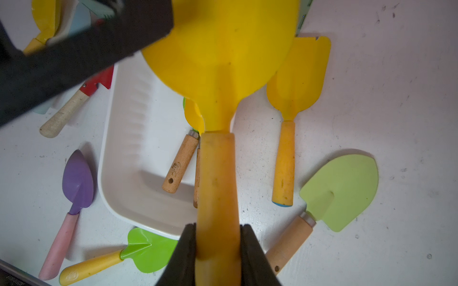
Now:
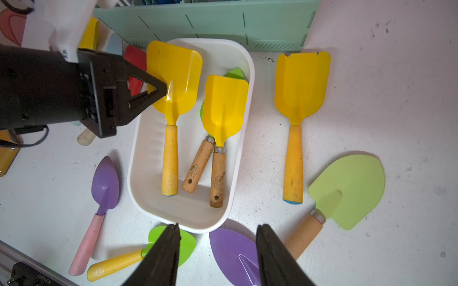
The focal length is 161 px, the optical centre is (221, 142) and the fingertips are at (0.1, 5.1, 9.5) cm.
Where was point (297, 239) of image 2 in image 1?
[286, 245]
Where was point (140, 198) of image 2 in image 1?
[113, 200]
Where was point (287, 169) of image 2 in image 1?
[277, 168]
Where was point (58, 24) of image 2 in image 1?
out of view
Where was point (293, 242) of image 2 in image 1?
[282, 247]
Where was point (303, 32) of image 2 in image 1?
[302, 12]
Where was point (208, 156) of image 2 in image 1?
[191, 153]
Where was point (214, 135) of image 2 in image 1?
[199, 129]
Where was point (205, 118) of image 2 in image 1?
[188, 110]
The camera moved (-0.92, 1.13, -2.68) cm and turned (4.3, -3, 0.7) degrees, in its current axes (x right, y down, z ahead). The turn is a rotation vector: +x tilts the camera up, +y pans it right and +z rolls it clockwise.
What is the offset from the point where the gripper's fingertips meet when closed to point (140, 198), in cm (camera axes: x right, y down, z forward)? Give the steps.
In image 1: (113, 200)
Lens distortion: small
Corrected for the turn = (113, 200) rotated by (-4.3, 3, -0.7) degrees = (123, 213)
Disparity in x = 123 - 140 = -17 px
Pixels from centre = 123 - 221 = -98 px
Depth = (focal length × move right - pixels from centre × move ahead) / disparity = (161 × (-0.92) - (-98) × (-2.68)) / (-17) = (-148.12 - 262.64) / (-17) = -410.76 / (-17) = 24.2 cm
Right of the camera ≈ -12.2 cm
Down from the camera ≈ 7.9 cm
Offset = (right, down, depth) - fingertips = (-12.2, 7.9, 24.2) - (0.1, 5.1, 9.5) = (-12.3, 2.8, 14.7) cm
Would the fingertips close on that exact spot? no
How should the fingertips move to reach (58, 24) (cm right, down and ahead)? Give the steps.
In image 1: out of view, so can't triangulate
Depth by eye ≈ 12.8 cm
Right of the camera ≈ -13.1 cm
Down from the camera ≈ -8.8 cm
Offset = (right, down, depth) - fingertips = (-13.1, -8.8, 12.8) - (0.1, 5.1, 9.5) = (-13.2, -13.9, 3.3) cm
Would the fingertips close on that exact spot? no
